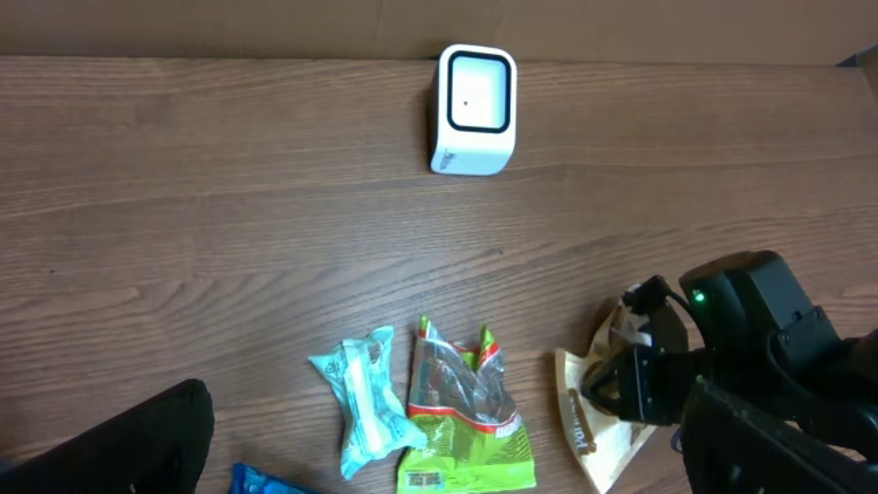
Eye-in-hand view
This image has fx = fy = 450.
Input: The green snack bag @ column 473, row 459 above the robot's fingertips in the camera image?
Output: no
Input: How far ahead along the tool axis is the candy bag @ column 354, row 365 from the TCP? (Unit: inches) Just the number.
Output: 9.7
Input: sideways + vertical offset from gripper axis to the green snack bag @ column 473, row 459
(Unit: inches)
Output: 1.2 to the right, 11.8 down
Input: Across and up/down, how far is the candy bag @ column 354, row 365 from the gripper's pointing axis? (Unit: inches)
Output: 3.1 to the left, 8.0 down
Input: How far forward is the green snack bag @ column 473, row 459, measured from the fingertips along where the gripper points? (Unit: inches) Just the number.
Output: 8.8
